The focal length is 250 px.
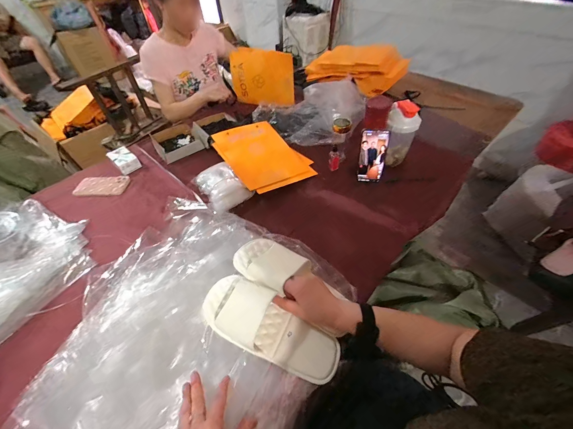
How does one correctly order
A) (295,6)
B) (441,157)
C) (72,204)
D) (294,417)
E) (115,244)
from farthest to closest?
(295,6) > (441,157) > (72,204) > (115,244) > (294,417)

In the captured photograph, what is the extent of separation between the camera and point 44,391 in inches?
16.58

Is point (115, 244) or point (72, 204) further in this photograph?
point (72, 204)

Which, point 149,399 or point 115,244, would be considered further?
point 115,244

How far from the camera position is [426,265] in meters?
1.165

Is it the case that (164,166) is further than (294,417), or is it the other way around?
(164,166)

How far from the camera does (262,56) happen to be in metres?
1.039

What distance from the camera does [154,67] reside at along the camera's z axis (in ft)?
3.985

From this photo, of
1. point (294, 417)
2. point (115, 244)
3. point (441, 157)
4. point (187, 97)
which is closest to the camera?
point (294, 417)

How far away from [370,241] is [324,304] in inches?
11.73

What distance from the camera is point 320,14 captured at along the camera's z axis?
2054 mm

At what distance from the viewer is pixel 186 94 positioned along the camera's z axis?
131.6cm

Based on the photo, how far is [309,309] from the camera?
45.5 cm

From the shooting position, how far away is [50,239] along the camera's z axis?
670 mm

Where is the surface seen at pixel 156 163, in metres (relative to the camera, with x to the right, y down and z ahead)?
(-0.475, -0.185, 0.919)

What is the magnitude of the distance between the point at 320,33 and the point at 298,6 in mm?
276

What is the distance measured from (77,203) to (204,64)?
93.1 cm

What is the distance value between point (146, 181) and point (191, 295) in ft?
1.684

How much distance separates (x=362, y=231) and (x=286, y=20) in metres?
2.209

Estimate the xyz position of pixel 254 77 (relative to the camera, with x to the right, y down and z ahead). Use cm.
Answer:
(-14.5, -61.5, 112.5)

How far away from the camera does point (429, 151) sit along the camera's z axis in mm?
1135

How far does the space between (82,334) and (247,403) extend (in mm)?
339

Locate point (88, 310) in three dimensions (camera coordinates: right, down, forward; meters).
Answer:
(-0.397, 0.193, 0.503)
